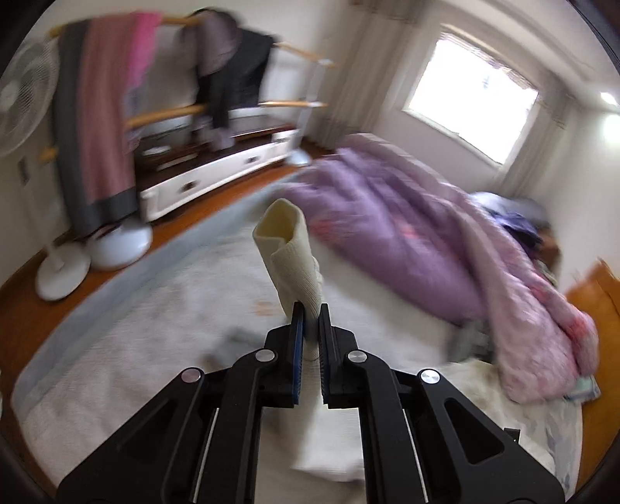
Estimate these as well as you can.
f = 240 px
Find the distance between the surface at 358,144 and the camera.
About 102.3 centimetres
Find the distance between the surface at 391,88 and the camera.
About 209.0 centimetres
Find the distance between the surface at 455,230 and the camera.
About 68.9 centimetres
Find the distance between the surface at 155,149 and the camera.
About 83.5 centimetres
